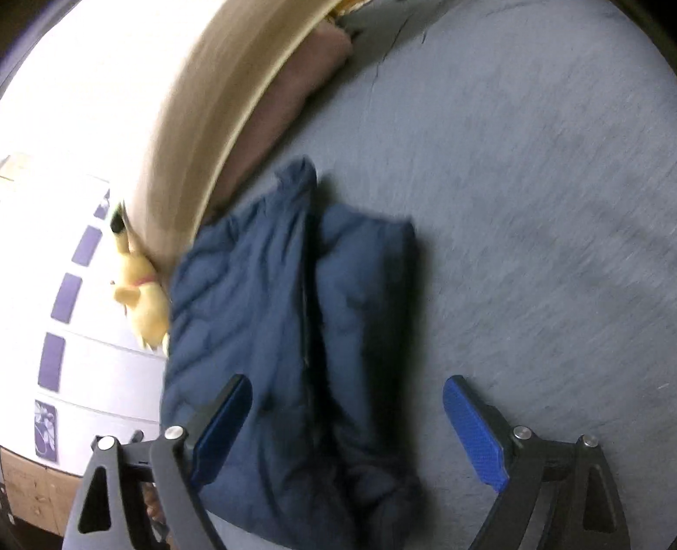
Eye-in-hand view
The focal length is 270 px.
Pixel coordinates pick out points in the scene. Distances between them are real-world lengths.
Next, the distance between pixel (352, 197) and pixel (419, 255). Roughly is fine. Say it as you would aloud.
ninety millimetres
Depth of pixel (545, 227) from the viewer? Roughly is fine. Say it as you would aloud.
eighty-seven millimetres
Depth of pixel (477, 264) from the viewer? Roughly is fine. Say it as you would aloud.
one hundred eight millimetres
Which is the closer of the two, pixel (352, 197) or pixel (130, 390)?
pixel (352, 197)
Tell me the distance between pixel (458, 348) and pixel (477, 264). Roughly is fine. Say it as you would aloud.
thirty-eight millimetres
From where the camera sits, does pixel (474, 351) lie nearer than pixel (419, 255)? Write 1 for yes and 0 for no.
1
